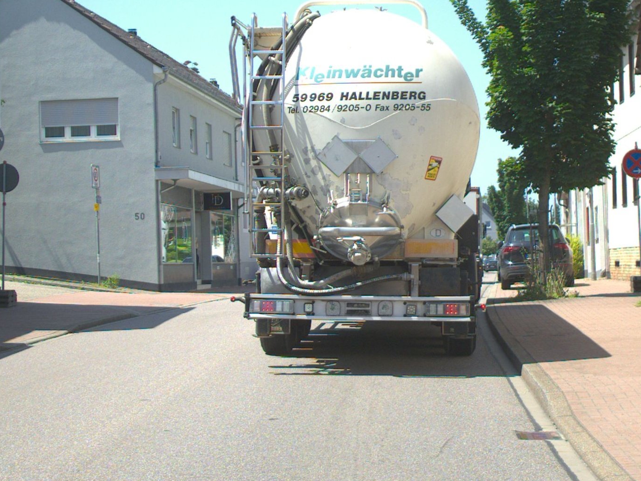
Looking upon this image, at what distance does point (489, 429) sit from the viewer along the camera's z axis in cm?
1222

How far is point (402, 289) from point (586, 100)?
13589mm

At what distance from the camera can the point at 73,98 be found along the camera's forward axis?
48.4 m

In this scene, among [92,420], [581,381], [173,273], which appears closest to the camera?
[92,420]

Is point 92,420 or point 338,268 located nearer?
point 92,420

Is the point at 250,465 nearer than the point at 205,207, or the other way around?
the point at 250,465

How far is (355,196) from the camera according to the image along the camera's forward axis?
16.0 meters

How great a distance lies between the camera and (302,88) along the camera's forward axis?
16149mm

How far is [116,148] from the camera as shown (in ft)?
158

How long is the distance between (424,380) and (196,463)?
5.88 meters

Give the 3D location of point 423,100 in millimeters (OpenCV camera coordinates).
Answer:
(1027, -1385, 16007)

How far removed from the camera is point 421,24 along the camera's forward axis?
16271mm

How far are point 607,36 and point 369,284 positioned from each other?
549 inches

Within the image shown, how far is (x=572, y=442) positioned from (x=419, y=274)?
7.47 metres

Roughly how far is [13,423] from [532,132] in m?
19.3

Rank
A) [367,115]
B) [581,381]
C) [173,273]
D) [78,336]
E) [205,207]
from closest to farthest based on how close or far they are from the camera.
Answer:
[581,381]
[367,115]
[78,336]
[173,273]
[205,207]

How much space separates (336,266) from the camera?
655 inches

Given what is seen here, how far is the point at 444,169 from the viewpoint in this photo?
1622 centimetres

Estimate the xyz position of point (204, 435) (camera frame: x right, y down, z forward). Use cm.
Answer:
(-84, 141, 1170)

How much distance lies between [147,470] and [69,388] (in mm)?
5886

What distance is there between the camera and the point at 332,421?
1267cm

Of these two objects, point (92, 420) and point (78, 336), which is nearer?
point (92, 420)

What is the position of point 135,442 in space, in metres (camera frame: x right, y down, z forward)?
(-1.29, 1.40, 11.19)
